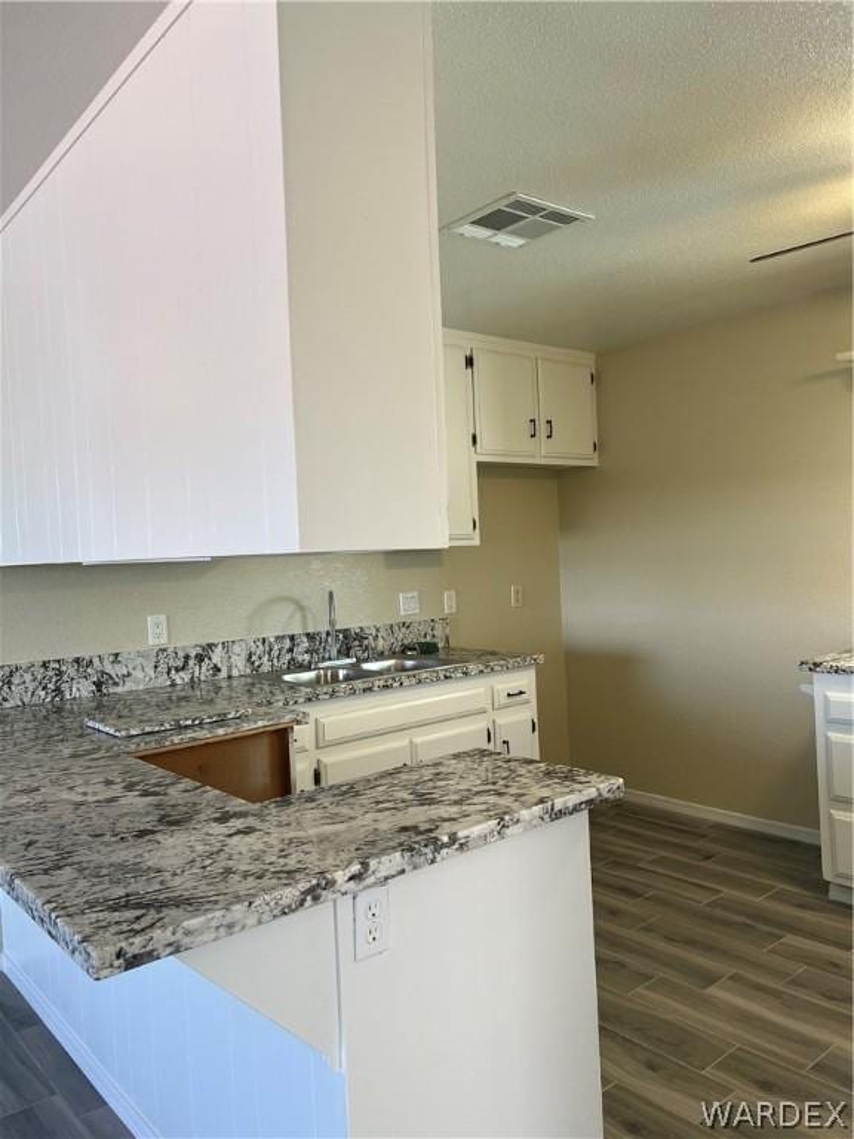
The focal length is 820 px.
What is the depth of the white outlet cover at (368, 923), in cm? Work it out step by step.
Edge pixels: (370, 888), (371, 957)
Actual span ≈ 9.6 cm
Span in the image = √((371 - 370)² + (957 - 888)²) = 69 px
Depth = focal length × actual span / span in the image = 820 × 9.6 / 69 = 114.1 cm
